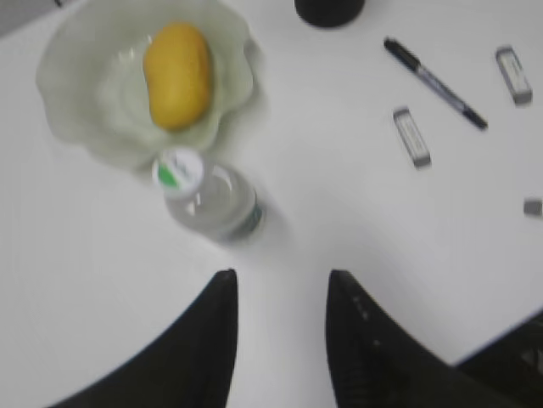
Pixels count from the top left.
Question: Can you tell me whether the bottle at <209, 199> or the pen holder at <321, 13> is closer to the gripper's fingertips?
Answer: the bottle

Question: The pen holder at <321, 13>: which way does the grey-ended white eraser at <532, 204> have to move to get there, right or left?
Answer: left

Question: If the camera-carrying gripper advances 10 cm, do the fingertips stop short of the point even with the grey-ended white eraser at <532, 204>?
Answer: yes

